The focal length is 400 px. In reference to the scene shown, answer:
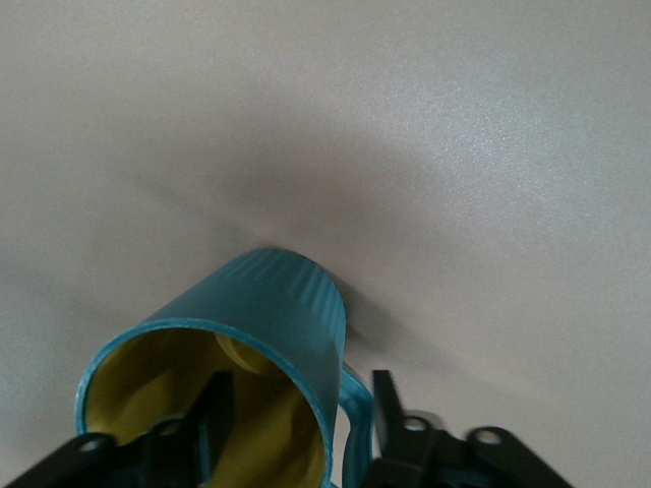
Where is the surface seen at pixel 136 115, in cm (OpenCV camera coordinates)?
(-9.3, -6.3, 18.9)

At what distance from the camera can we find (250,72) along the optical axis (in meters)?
0.179

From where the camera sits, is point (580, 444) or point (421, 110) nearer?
point (421, 110)

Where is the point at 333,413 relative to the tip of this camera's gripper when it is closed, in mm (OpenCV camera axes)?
(12, -5, -36)

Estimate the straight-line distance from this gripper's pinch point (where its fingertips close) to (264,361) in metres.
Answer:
0.043

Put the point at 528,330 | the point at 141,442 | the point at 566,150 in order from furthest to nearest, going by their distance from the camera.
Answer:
the point at 528,330, the point at 566,150, the point at 141,442

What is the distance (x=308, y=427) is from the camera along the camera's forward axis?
16.5 cm

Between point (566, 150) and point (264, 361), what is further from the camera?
point (264, 361)

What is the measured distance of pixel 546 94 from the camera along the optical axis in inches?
6.54

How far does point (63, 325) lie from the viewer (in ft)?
0.727

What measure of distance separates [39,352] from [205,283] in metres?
0.153

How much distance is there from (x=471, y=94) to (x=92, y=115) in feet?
0.589

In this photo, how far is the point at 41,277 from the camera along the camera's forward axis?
0.216 meters

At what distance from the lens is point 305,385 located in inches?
4.54

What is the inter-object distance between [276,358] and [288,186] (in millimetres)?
96

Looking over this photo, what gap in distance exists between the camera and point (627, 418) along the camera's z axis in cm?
19.5

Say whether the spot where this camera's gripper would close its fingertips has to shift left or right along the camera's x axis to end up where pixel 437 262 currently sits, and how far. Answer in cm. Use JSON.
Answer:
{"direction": "right", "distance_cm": 6.3}

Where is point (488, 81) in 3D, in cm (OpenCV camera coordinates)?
(6.9, -7.0, 16.8)

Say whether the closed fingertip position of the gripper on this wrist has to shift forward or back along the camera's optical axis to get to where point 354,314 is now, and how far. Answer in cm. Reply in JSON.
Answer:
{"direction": "forward", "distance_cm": 3.6}

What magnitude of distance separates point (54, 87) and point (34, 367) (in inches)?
6.29

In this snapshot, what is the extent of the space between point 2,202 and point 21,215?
0.039 ft

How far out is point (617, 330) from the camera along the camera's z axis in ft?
0.608

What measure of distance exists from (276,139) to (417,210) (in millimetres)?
74

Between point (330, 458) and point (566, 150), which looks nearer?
point (330, 458)

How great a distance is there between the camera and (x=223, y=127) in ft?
0.609

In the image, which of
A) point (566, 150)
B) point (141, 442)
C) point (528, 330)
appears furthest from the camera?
point (528, 330)

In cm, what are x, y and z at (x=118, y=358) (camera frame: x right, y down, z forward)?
(-7.3, 3.9, 13.6)
